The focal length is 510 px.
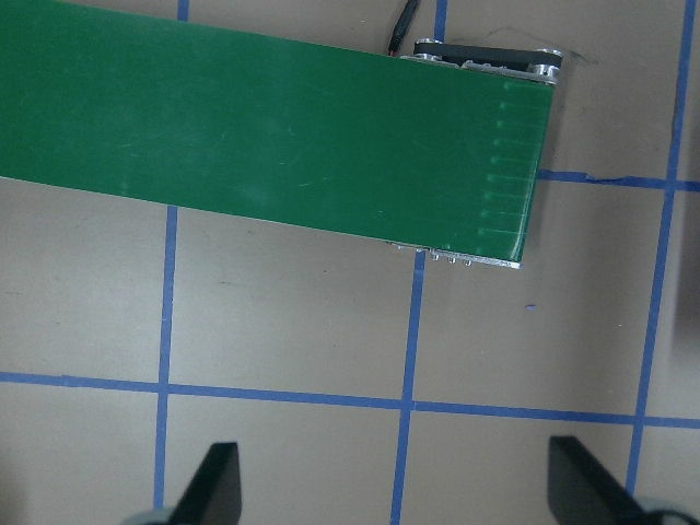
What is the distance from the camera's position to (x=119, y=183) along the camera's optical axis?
417 millimetres

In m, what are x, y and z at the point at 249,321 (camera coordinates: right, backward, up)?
(-0.106, -0.501, -0.061)

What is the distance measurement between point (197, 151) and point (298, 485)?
0.343m

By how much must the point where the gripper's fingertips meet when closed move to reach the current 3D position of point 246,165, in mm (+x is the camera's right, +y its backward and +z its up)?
(-102, -259, 138)

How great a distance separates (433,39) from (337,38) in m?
0.096

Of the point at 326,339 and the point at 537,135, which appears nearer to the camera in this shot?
the point at 537,135

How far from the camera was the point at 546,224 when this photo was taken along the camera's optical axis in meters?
0.496

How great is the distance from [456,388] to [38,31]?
1.612ft

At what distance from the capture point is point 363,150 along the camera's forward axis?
0.420 m

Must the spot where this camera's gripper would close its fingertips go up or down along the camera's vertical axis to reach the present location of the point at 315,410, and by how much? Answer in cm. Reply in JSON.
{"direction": "down", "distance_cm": 9.3}

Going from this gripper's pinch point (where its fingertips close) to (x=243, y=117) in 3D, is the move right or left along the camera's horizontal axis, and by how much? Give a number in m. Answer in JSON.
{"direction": "left", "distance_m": 0.104}

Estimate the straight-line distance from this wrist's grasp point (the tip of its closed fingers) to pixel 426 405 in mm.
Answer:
366

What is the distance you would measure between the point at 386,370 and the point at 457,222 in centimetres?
17.3

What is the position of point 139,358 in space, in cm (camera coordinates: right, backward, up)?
(-21.6, -50.3, -9.9)

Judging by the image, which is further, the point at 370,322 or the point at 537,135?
the point at 370,322

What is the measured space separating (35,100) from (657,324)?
0.607 meters

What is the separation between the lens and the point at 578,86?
48.5 centimetres

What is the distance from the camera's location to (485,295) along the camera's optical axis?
50.2 centimetres

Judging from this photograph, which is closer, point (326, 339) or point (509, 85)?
point (509, 85)

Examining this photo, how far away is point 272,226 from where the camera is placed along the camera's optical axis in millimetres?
493

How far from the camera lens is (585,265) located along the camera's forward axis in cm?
50.0

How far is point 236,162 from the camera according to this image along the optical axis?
0.419m

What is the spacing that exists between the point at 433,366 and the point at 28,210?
426 millimetres

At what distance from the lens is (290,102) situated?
41.7cm

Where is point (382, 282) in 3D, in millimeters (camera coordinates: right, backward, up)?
(25, -499, -23)
